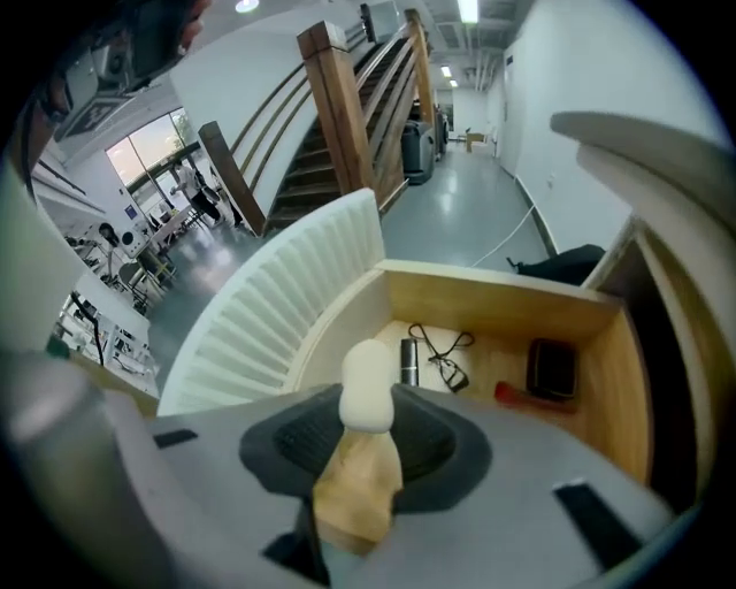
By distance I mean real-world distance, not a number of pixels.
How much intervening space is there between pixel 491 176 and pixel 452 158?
1099mm

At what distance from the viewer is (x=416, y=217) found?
1402mm

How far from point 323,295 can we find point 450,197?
1965 millimetres

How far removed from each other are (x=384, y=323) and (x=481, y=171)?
10.090 feet

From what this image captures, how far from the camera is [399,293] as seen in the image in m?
0.203

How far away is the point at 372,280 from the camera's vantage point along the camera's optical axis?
0.180 meters

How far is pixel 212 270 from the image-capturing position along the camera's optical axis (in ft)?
5.266

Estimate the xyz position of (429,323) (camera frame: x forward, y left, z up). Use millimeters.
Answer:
(230, -82, -35)

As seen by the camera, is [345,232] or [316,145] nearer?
[345,232]

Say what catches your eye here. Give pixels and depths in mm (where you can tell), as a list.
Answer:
- wooden staircase (345, 125)
- black cord (447, 369)
- black tube (409, 360)
- open pale wooden drawer (496, 300): 151 mm

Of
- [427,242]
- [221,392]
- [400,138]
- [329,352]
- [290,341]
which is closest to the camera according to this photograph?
[221,392]

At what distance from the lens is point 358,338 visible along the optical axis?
207mm

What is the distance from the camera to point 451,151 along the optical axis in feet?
9.362

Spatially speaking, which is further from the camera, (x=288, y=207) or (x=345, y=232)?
(x=288, y=207)

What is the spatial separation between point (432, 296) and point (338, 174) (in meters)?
0.977

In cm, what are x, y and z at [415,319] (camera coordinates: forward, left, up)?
(23.3, -6.4, -2.8)

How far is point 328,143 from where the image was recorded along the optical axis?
70.2 cm

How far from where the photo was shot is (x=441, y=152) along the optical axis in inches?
97.47
